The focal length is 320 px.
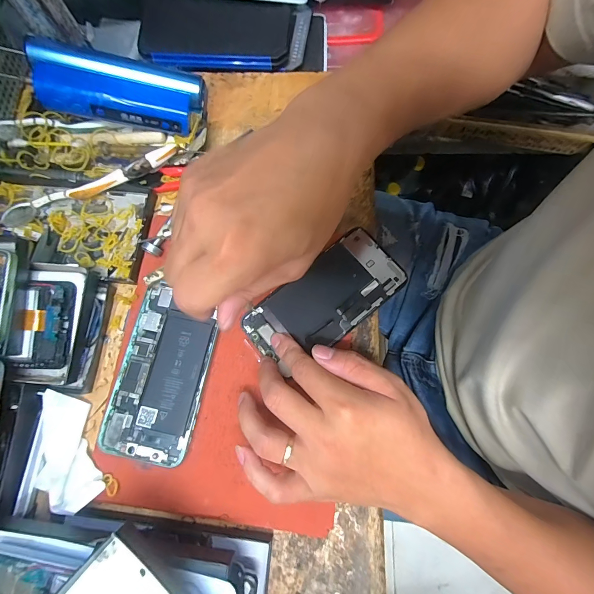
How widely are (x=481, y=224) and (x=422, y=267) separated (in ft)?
0.376

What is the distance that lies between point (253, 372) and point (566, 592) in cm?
27.7

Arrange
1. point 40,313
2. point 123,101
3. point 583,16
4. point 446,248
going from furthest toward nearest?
point 446,248 → point 123,101 → point 40,313 → point 583,16

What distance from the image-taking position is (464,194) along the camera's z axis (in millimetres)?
742

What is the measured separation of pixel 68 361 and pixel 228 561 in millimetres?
197

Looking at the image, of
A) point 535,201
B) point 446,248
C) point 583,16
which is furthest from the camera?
point 535,201

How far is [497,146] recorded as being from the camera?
50.5cm

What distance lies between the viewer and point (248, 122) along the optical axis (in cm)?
34.2

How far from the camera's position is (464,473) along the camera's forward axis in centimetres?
22.7

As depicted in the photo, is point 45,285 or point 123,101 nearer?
point 45,285

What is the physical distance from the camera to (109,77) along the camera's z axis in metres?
0.299

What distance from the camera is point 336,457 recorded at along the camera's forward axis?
0.209 meters

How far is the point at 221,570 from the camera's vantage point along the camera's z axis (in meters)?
0.209

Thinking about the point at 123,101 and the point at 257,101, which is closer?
the point at 123,101

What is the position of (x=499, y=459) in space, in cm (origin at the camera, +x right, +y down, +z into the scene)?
(21.0, 16.8, 33.1)

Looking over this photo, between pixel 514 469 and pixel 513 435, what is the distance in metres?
0.053

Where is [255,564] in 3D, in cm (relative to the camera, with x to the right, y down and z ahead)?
(-3.0, 19.6, 23.6)

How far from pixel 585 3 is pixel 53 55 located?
0.410m

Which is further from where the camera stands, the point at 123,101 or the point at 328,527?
the point at 123,101

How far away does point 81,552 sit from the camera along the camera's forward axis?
21.6cm

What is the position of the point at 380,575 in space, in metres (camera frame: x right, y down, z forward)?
(0.062, 0.206, 0.237)

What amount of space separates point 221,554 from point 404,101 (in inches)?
12.24

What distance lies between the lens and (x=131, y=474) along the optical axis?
257 mm
